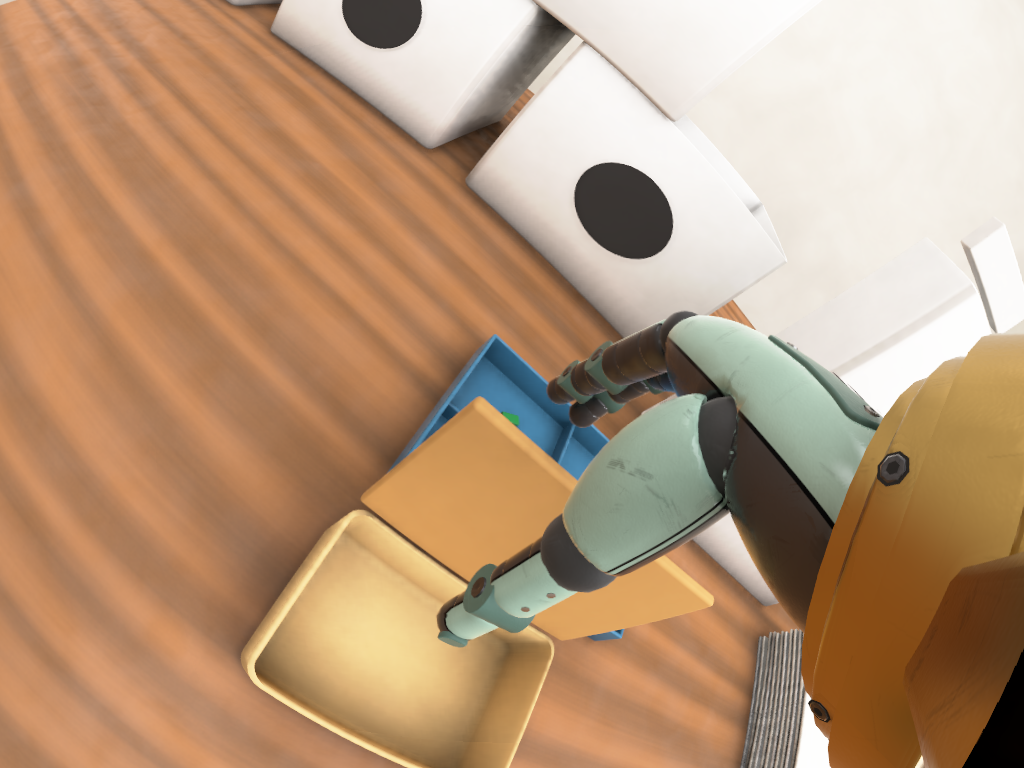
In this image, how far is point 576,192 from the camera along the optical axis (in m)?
0.439

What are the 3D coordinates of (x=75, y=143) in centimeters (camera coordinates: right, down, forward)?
(-34.4, -19.0, 20.5)

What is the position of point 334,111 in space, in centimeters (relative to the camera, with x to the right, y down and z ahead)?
(-19.2, -29.5, 40.8)

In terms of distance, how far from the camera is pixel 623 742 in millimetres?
270

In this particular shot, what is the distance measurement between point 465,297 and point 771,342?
333 millimetres

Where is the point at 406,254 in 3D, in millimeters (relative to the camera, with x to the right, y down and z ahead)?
(-91, -111, 374)

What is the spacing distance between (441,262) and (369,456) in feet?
0.655

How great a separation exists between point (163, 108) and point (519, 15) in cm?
34.5

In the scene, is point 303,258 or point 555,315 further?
point 555,315

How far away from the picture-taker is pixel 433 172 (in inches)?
18.05

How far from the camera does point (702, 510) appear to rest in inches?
2.84

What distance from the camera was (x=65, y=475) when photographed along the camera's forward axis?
0.150 m

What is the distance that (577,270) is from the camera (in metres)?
0.496

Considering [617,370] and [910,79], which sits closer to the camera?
[617,370]

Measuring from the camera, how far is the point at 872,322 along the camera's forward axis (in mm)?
261

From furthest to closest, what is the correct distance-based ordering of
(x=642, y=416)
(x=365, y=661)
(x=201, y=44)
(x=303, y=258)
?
1. (x=201, y=44)
2. (x=303, y=258)
3. (x=365, y=661)
4. (x=642, y=416)

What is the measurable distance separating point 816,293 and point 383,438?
78.57 inches

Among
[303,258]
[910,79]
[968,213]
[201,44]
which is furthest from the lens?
[968,213]

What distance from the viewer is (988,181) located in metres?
0.978

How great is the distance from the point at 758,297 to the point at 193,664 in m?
2.098

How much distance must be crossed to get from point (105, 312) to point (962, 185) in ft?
7.694

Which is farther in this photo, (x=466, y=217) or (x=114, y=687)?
(x=466, y=217)

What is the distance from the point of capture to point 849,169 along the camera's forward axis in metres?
1.284
